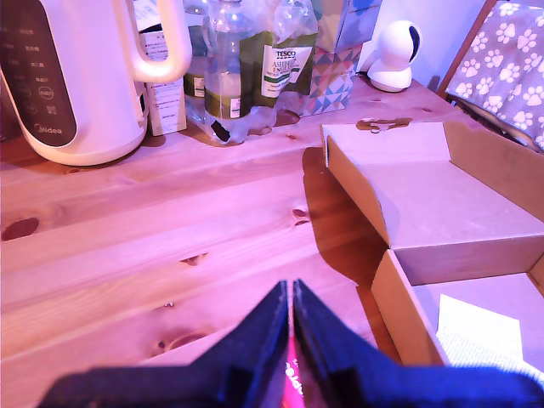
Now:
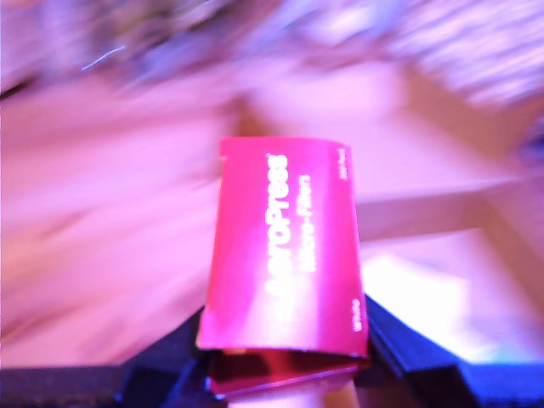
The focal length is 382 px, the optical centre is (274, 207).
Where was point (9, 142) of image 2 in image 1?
[152, 185]
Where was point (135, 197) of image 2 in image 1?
[252, 232]
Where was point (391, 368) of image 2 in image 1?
on the gripper
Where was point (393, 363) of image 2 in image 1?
on the gripper
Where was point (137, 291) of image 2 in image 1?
hidden
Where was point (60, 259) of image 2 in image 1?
[204, 282]
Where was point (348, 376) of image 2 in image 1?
on the gripper
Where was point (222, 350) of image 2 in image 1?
on the gripper
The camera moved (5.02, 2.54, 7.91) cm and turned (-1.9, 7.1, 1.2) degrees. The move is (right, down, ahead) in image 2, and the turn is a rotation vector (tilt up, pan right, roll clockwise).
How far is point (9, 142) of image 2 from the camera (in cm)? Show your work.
Match in image 1: (152, 185)
Lens distortion: small
With the camera's turn undone = (152, 185) rotated by (1.9, -7.1, -1.2) degrees = (96, 174)
Shift in x = 96 − 9 = 87 px
Pixels from centre = 96 − 274 = -178 px
Depth = (focal length × move right − pixels from centre × move ahead) / shift = (382 × 5.02 − (-178) × 7.91) / 87 = (1917.64 − (-1407.98)) / 87 = 3325.62 / 87 = 38.2 cm
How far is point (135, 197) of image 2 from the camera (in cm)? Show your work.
Match in image 1: (252, 232)
Lens distortion: small
With the camera's turn undone = (252, 232) rotated by (1.9, -7.1, -1.2) degrees = (204, 221)
Shift in x = 204 − 135 = 69 px
Pixels from centre = 204 − 274 = -70 px
Depth = (focal length × move right − pixels from centre × move ahead) / shift = (382 × 5.02 − (-70) × 7.91) / 69 = (1917.64 − (-553.7)) / 69 = 2471.34 / 69 = 35.8 cm
